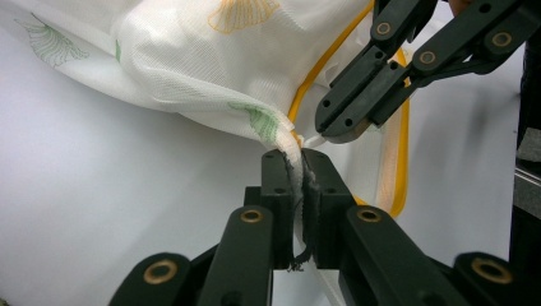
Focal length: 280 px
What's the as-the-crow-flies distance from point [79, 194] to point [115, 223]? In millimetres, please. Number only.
32

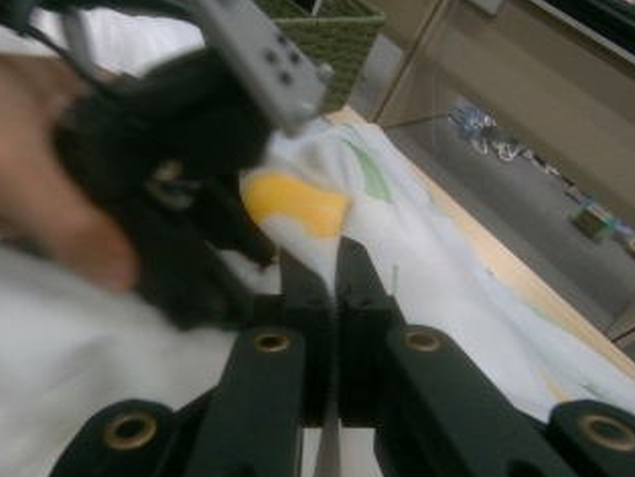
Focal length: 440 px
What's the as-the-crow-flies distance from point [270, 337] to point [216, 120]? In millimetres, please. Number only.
83

